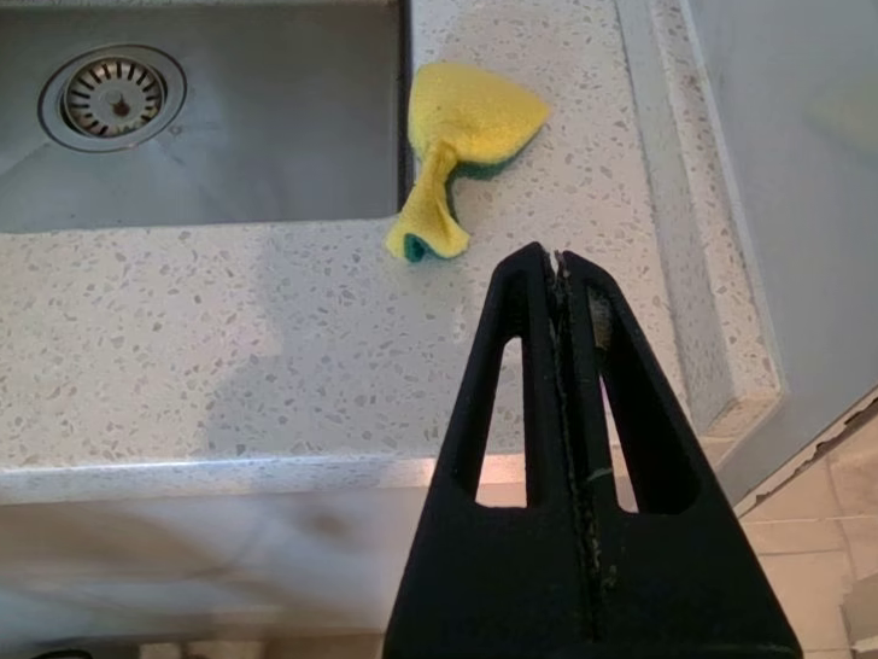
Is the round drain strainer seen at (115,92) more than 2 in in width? yep
